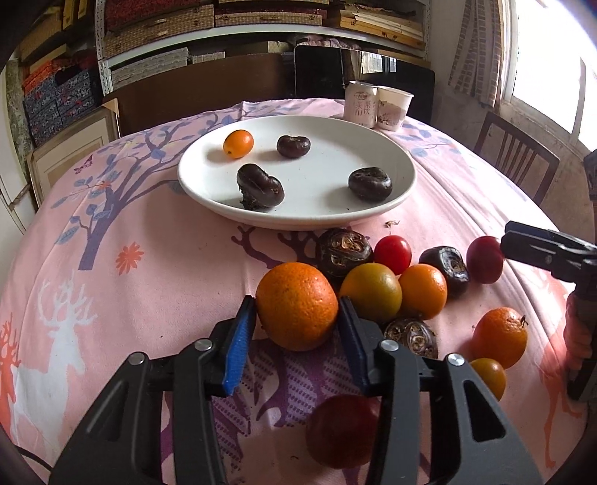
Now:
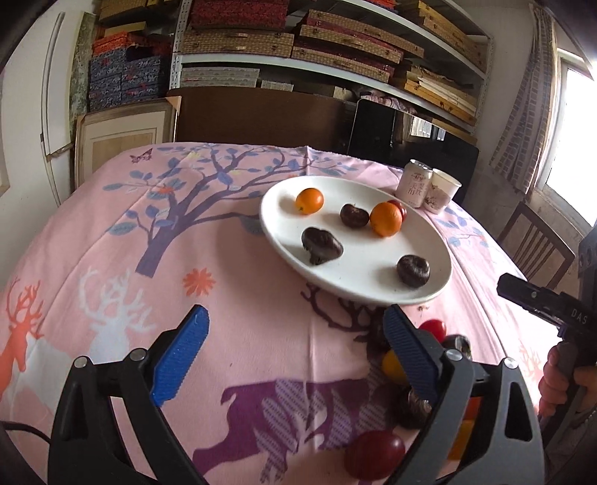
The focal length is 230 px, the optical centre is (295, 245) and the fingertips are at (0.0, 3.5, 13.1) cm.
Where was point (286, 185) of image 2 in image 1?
[211, 136]
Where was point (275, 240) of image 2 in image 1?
[196, 191]
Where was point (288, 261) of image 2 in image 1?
[214, 208]
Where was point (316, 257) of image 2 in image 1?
[249, 197]
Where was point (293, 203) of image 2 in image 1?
[221, 151]
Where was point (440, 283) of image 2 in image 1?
[403, 189]
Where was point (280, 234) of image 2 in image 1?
[206, 184]
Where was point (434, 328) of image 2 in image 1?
[393, 249]
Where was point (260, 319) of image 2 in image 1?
[189, 278]
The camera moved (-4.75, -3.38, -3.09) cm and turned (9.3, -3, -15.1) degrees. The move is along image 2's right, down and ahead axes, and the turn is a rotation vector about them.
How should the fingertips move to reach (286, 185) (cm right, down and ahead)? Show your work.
Same point in image 1: (211, 136)
Lens distortion: too large to triangulate
Estimated depth ≈ 31.7 cm
Right of the camera ≈ -1.3 cm
Down from the camera ≈ -8.5 cm
From the fingertips = (right, down, depth) − fingertips = (-1.3, -8.5, 31.7) − (0.0, 3.5, 13.1) = (-1.3, -12.0, 18.6) cm
Is that point where the fingertips would close? no
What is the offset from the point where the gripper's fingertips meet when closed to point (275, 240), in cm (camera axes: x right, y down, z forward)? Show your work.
Same point in image 1: (196, 191)
Lens distortion: too large to triangulate
Estimated depth ≈ 21.1 cm
Right of the camera = (x − centre x) × depth ÷ focal length = (275 − 295) × 21.1 ÷ 230 = -1.8 cm
Down from the camera = (y − centre y) × depth ÷ focal length = (240 − 245) × 21.1 ÷ 230 = -0.5 cm
From the fingertips = (right, down, depth) − fingertips = (-1.8, -0.5, 21.1) − (0.0, 3.5, 13.1) = (-1.8, -4.0, 8.0) cm
Is that point where the fingertips would close? no
